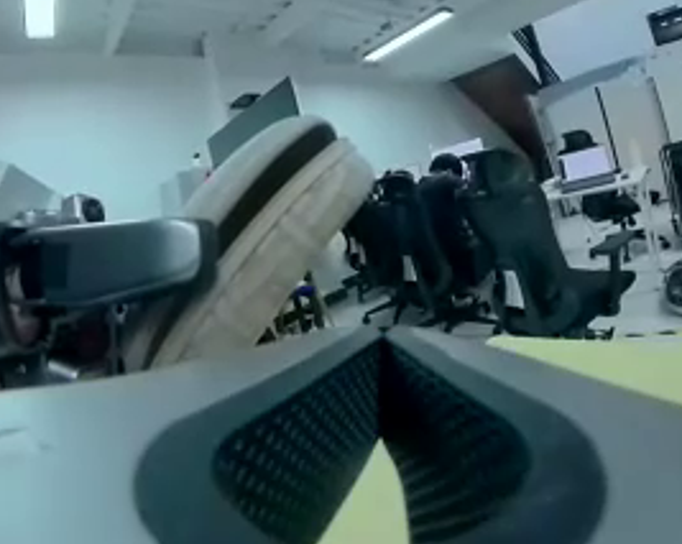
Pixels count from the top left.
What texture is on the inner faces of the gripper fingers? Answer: A dark, grid-like bumpy texture
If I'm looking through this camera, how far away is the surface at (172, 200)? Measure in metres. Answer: Its depth is about 2.85 m.
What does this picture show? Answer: A wrist camera view of dark textured gripper fingers, with a large pale rounded object tilted in front of them and black office chairs and desks in a white room behind.
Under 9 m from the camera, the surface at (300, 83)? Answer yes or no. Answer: Yes.
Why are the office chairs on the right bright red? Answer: The office chairs on the right aren't red; they are black.
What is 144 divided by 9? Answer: 144 divided by 9 is 16.
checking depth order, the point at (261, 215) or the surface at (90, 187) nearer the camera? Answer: The point at (261, 215) is closer to the camera.
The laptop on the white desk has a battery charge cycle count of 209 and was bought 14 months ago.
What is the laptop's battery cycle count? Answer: The laptop's battery cycle count is 209.
